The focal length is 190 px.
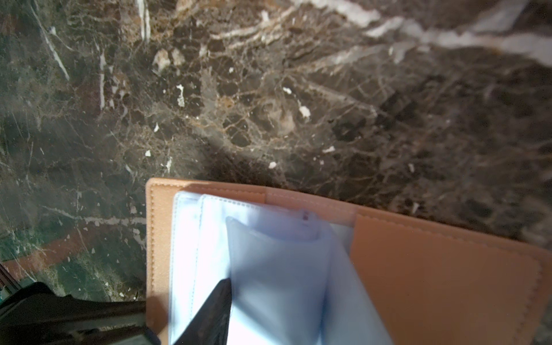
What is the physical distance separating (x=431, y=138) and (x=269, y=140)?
6.6 cm

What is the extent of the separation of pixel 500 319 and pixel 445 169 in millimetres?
52

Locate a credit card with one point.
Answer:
(302, 230)

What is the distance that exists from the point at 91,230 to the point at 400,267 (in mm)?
267

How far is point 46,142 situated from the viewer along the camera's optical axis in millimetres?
212

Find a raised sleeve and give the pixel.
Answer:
(278,268)

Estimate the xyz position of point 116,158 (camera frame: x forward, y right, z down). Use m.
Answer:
(0.160, -0.130, -0.016)

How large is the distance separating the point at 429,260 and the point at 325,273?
0.039 meters

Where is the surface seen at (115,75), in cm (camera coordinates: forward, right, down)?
(14.4, -11.8, -7.2)

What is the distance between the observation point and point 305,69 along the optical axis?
0.086 metres

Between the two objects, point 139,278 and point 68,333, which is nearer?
point 68,333

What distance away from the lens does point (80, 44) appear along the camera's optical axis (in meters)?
0.157

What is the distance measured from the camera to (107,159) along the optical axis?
165 millimetres

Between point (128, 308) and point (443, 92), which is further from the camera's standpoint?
point (128, 308)

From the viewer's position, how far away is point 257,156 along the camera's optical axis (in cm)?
10.3

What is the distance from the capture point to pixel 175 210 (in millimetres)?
106

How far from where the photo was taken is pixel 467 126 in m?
0.067

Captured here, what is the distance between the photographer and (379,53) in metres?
0.074
